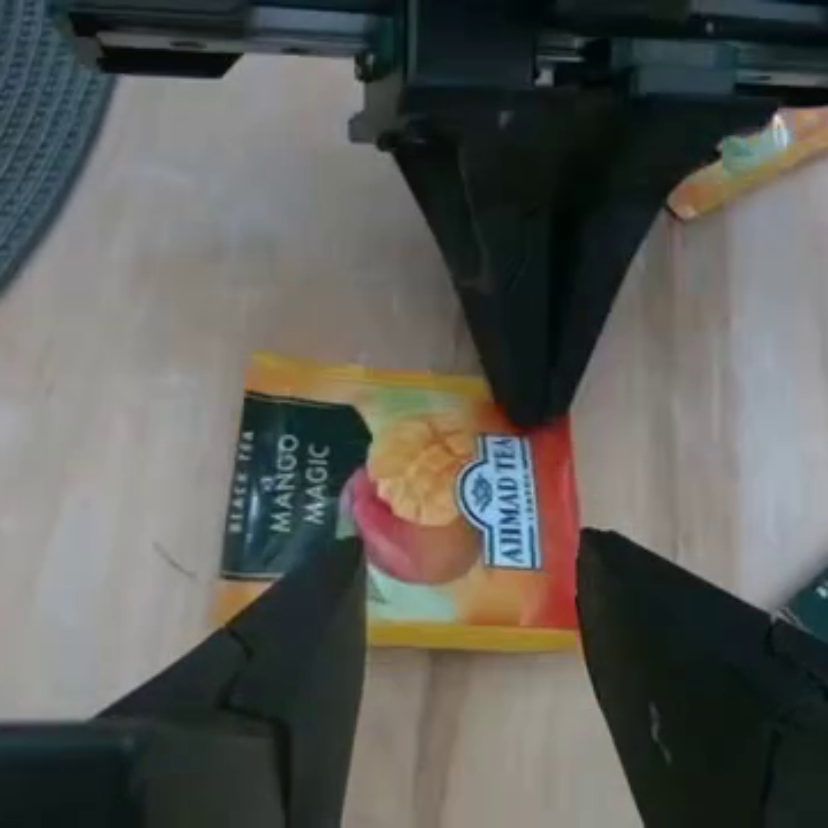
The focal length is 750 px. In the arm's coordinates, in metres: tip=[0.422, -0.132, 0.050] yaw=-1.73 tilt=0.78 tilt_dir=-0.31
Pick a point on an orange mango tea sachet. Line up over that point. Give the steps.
Orange mango tea sachet: at (348, 518)
Spot straight below the gripper: (418, 606)
Offset right in the picture: about -0.015 m
Offset up in the picture: about 0.018 m
Picture right, in the arm's axes = (cos(yaw), sin(yaw)) = (cos(-1.73), sin(-1.73)) = (-0.159, -0.987)
Picture up, in the arm's axes = (-sin(yaw), cos(yaw)) = (0.987, -0.159)
Move = offset right * picture right + offset up * picture up = -0.015 * (-0.159, -0.987) + 0.018 * (0.987, -0.159) = (0.020, 0.012) m
New position = tip + move = (0.422, -0.132) + (0.020, 0.012) = (0.442, -0.120) m
Distance to move = sqrt(0.020^2 + 0.012^2) = 0.023 m
Lined up to begin with (within 0.02 m)? 0.023 >= 0.02, so no
